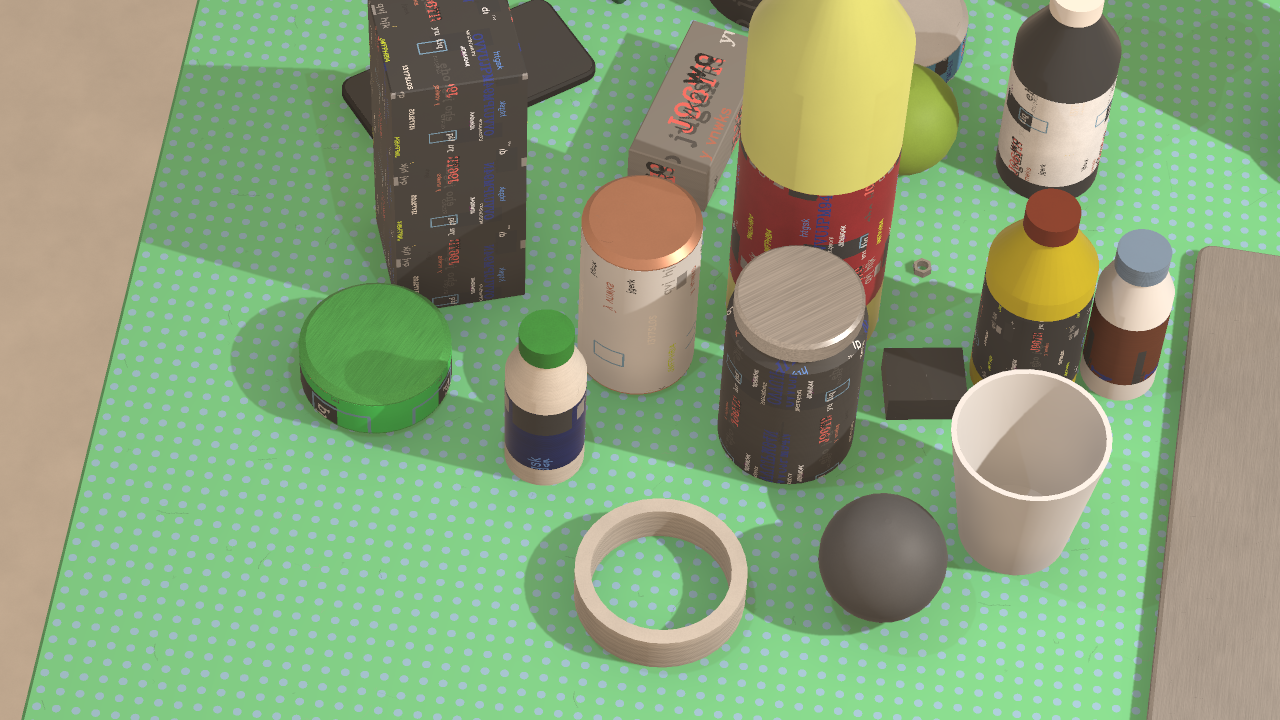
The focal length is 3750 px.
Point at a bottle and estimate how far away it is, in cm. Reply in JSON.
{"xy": [1036, 292], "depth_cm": 202.4}
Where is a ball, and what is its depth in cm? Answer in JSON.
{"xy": [883, 557], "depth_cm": 197.2}
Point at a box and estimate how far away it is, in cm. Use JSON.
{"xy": [694, 113], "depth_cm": 218.4}
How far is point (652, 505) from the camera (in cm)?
203.4
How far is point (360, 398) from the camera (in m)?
2.059
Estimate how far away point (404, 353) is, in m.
2.076
